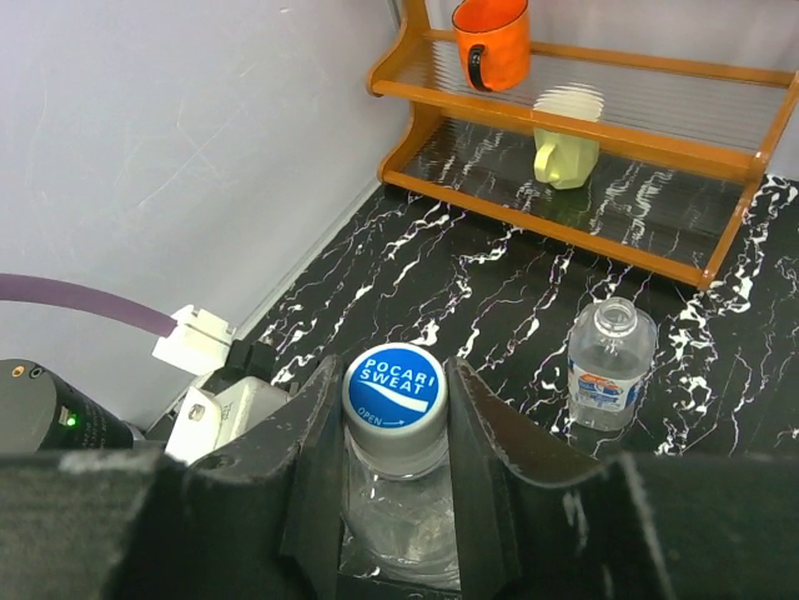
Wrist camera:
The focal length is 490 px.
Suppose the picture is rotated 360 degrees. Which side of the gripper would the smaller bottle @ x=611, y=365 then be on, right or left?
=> right
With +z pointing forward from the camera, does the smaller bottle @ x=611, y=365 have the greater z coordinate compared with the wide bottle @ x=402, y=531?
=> yes
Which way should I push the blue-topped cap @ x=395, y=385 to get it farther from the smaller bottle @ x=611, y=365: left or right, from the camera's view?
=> left
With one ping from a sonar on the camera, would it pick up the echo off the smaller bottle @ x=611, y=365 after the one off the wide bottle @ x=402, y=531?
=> yes
